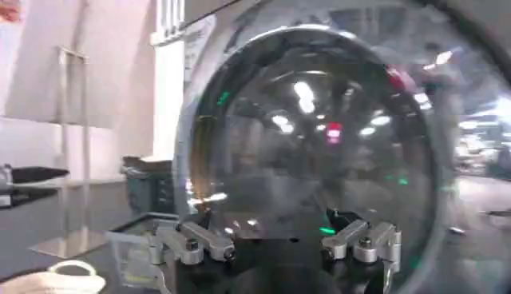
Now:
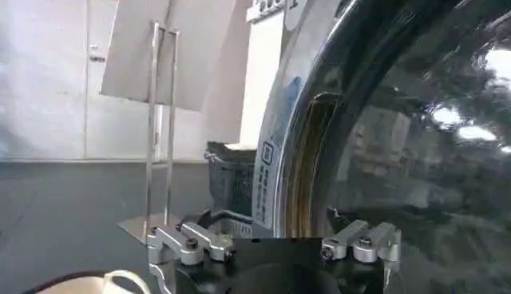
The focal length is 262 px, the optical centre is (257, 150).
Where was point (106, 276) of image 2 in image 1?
[51, 268]
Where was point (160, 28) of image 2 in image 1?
[69, 53]
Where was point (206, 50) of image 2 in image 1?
[115, 72]
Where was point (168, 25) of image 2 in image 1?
[76, 50]
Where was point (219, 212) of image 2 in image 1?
[140, 216]
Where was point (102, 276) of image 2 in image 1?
[48, 272]
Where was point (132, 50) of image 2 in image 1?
[39, 74]
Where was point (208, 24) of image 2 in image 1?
[116, 49]
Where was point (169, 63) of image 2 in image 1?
[79, 85]
